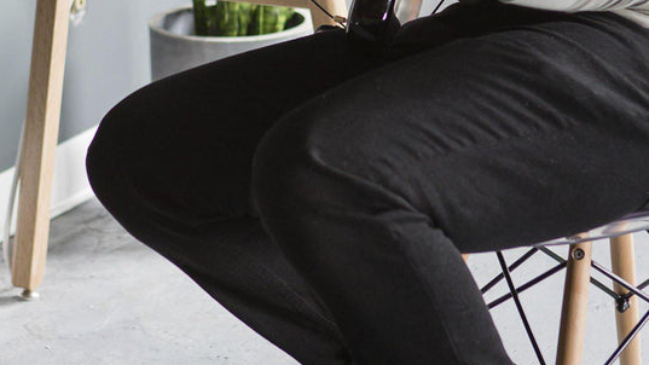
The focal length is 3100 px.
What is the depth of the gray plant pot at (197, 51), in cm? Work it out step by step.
Endpoints: (150, 60), (309, 12)
Real span ≈ 25.4 cm
Apparent span = √((309 - 150)² + (60 - 12)²) = 166 px
Distance = focal length · real span / apparent span = 3100 · 25.4 / 166 = 474.3 cm
